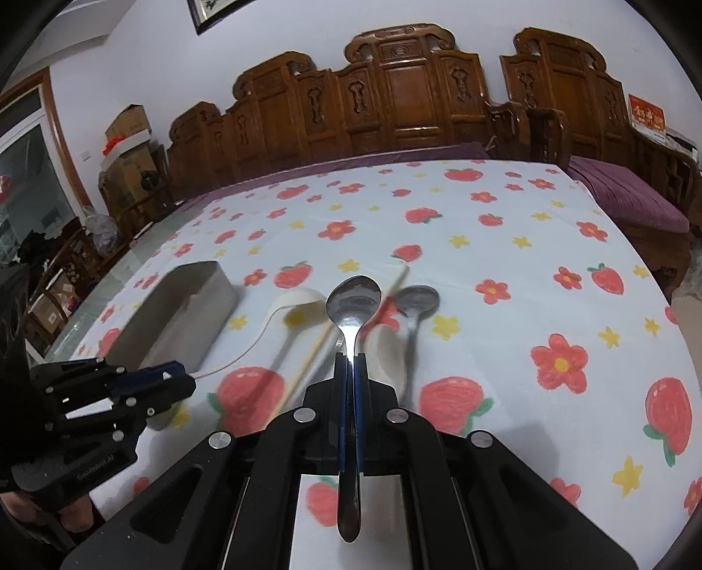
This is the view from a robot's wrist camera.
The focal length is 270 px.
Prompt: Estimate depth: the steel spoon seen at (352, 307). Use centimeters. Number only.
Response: 14.1

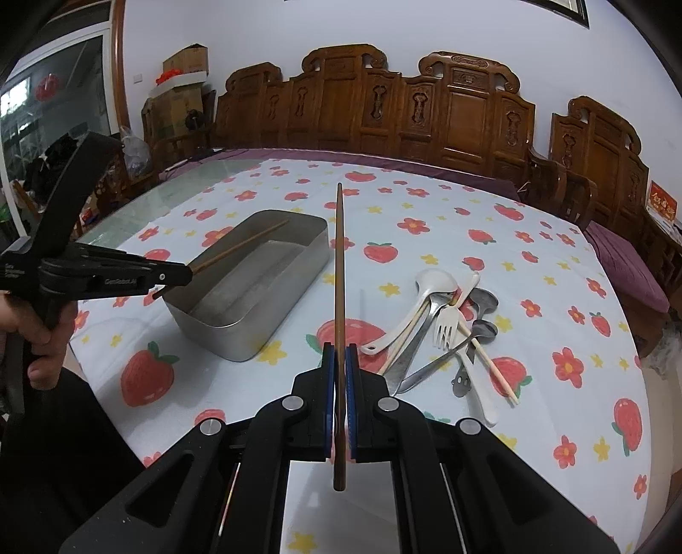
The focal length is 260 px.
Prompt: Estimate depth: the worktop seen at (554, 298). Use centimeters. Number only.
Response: 29.4

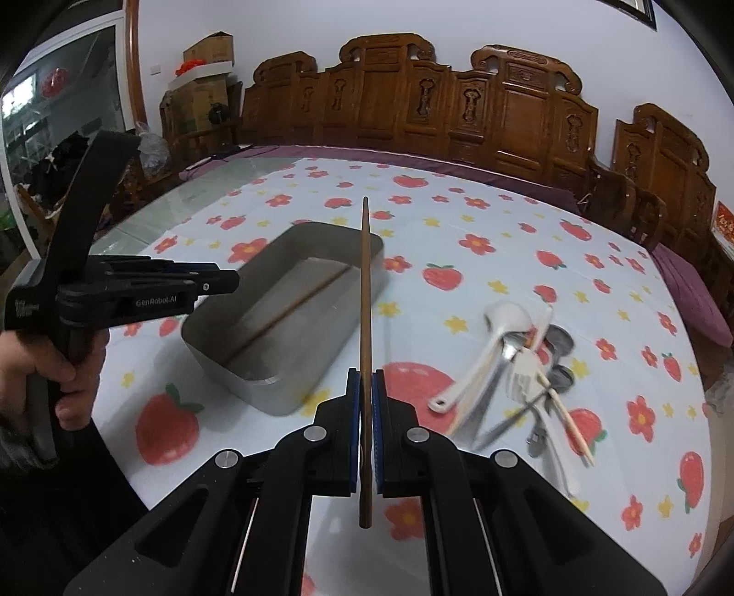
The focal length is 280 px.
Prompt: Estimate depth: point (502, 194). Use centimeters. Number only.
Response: 55.6

